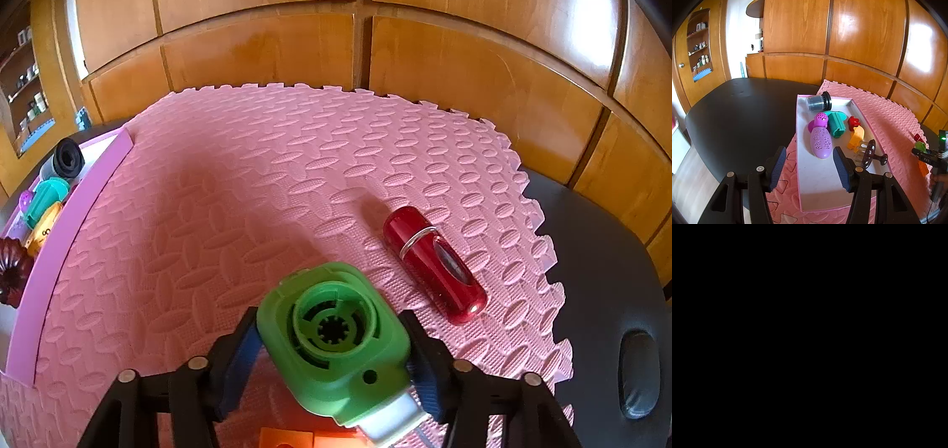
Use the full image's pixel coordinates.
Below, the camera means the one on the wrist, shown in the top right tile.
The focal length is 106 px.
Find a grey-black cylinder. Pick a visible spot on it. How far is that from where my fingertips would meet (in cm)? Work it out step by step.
Where the fingertips would meet: at (809, 147), depth ≈ 13.1 cm
Grey-black cylinder: at (818, 102), depth ≈ 27.9 cm
Ahead = object depth - fingertip depth = 27.9 - 13.1 = 14.8 cm
Right of the fingertips ≈ 2.6 cm
Down from the fingertips ≈ -8.1 cm
Total distance = √(ahead² + right² + down²) = √(14.8² + 2.6² + (-8.1)²) = 17.1 cm
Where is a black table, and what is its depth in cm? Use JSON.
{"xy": [741, 112], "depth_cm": 34.0}
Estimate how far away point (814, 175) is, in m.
0.17
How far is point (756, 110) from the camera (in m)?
0.35
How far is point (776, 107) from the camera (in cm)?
36.6
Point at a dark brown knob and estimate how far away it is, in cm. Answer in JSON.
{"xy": [870, 155], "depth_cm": 15.5}
